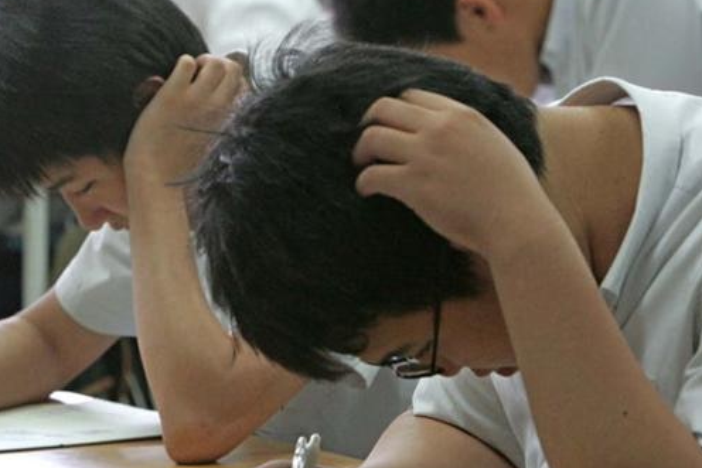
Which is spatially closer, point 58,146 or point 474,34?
point 58,146

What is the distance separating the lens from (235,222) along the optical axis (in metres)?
2.52

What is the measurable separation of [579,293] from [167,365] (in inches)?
58.3

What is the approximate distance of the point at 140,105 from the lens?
13.0 ft

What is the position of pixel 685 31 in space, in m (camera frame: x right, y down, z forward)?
(0.48, -0.29, 5.26)

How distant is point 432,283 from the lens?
2.53m

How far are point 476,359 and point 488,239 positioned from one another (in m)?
0.15

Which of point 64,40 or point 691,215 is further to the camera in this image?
point 64,40

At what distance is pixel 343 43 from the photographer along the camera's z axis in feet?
9.20

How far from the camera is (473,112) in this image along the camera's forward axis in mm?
2545

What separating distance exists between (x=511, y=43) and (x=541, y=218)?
8.89 feet

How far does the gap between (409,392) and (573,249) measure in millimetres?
1648

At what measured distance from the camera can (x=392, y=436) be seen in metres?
3.41

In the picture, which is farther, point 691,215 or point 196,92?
point 196,92

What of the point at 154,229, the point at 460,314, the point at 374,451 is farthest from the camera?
the point at 154,229

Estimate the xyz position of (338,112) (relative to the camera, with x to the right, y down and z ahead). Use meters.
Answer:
(-0.01, -0.08, 2.53)

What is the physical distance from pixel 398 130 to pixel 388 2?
2441 millimetres

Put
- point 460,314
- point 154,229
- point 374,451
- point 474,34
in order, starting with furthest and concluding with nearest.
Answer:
point 474,34 > point 154,229 > point 374,451 > point 460,314

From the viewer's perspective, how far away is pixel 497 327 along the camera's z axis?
2637 millimetres

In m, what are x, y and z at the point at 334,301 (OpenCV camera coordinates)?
(-0.01, 0.05, 2.51)

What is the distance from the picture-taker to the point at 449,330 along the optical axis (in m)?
2.59

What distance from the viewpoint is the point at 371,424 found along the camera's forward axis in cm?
423

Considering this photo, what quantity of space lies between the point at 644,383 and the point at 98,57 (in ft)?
4.74
